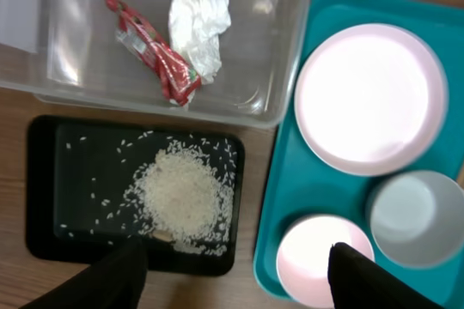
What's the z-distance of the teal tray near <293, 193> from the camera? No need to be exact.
38 centimetres or so.
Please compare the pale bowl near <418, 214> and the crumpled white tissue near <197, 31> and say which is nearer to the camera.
The crumpled white tissue.
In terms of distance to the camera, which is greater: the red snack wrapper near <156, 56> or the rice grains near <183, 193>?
Farther: the rice grains
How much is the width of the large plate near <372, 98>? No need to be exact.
Close to 19 centimetres.
